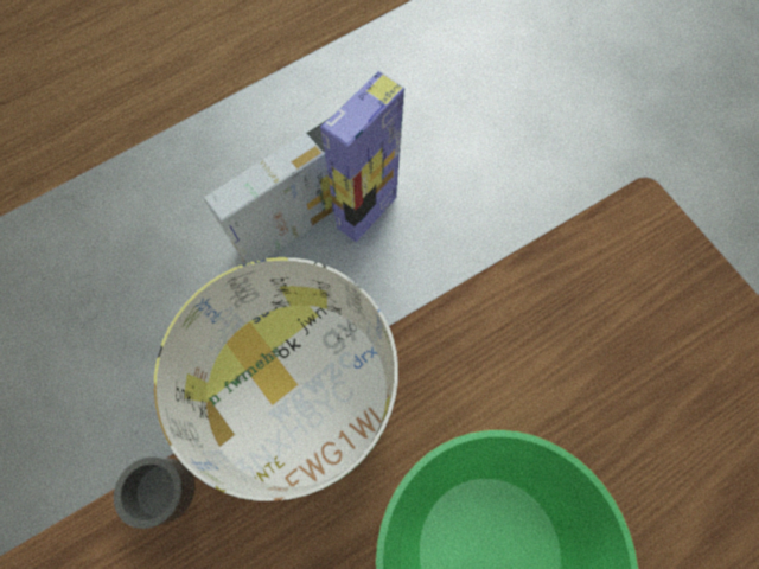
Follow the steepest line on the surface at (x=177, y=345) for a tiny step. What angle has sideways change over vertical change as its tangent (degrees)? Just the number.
1

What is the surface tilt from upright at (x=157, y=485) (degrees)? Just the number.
90

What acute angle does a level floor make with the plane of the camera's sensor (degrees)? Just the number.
19

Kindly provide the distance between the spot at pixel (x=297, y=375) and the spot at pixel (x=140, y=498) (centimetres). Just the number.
10.2

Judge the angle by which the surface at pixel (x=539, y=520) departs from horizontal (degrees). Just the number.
0

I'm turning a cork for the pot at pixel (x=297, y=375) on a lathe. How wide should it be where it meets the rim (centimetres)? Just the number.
10.5

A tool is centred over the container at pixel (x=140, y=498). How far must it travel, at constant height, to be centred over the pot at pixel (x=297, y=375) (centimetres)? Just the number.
8.6

